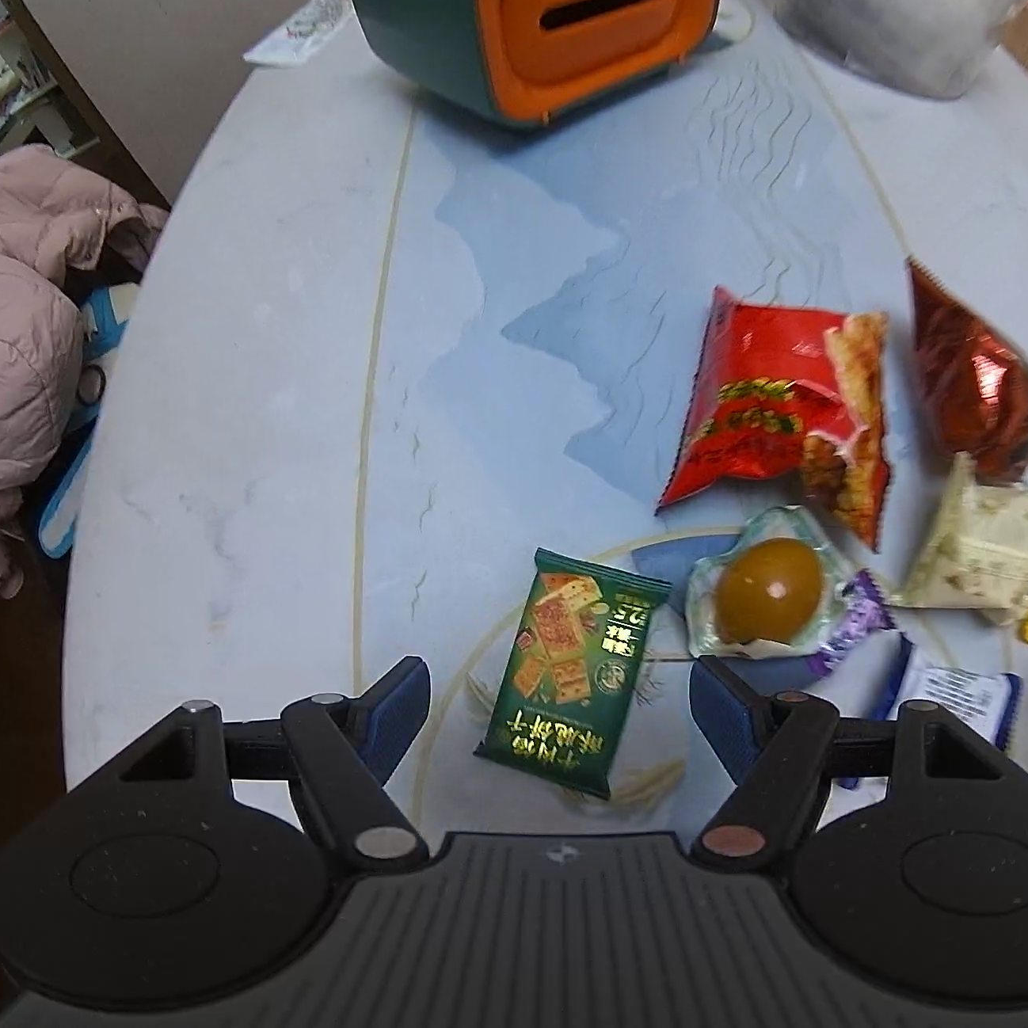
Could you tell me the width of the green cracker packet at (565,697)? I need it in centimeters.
Looks like 4.8 cm.
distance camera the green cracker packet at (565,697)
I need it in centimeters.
That's 21.3 cm.
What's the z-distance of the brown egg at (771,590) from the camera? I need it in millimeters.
Roughly 202 mm from the viewpoint.
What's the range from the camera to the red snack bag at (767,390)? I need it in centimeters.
About 19.2 cm from the camera.
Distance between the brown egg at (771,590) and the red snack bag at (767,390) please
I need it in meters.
That's roughly 0.070 m.
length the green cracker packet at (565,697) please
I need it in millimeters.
84 mm or so.
